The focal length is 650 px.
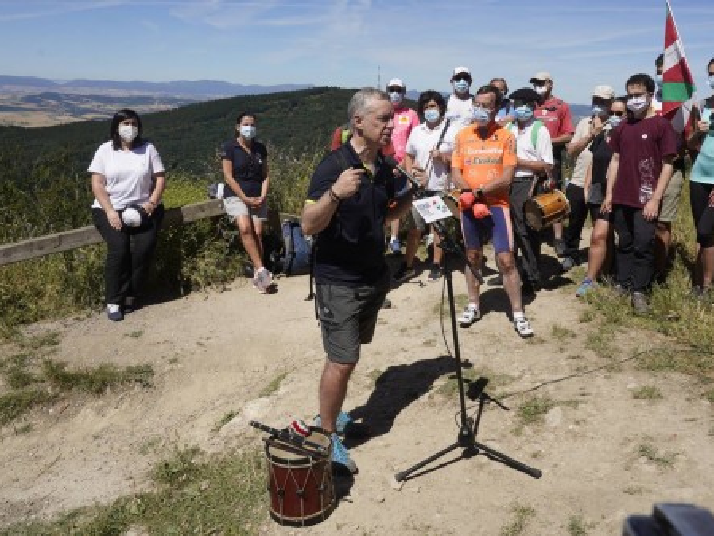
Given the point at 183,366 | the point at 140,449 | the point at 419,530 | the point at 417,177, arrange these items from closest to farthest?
the point at 419,530 → the point at 417,177 → the point at 140,449 → the point at 183,366

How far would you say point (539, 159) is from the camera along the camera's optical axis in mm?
6215

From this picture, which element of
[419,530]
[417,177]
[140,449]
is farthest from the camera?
[140,449]

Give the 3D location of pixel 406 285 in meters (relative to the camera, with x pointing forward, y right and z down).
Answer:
(7.03, 0.54, 0.19)

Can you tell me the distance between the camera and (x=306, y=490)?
11.0 feet

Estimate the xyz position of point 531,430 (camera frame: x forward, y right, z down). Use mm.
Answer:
(4006, 1097, 1017)

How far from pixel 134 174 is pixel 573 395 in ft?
15.2

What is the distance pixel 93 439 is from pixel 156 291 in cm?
254

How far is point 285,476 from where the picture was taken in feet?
11.0

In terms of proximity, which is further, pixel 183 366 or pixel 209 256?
pixel 209 256

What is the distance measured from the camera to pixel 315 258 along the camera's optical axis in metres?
3.76

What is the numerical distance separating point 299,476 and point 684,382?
2693mm

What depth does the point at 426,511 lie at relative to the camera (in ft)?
11.2

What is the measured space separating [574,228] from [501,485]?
4.26 metres

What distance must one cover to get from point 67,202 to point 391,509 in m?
6.15

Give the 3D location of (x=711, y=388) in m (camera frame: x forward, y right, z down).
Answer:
(4.13, 2.32, 0.79)

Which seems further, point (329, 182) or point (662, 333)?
point (662, 333)

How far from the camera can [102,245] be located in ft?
24.0

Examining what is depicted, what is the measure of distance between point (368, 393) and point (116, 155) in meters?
3.59

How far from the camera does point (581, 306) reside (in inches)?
231

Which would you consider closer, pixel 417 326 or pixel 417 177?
pixel 417 177

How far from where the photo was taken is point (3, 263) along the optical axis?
20.8ft

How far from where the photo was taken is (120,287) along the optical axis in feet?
22.0
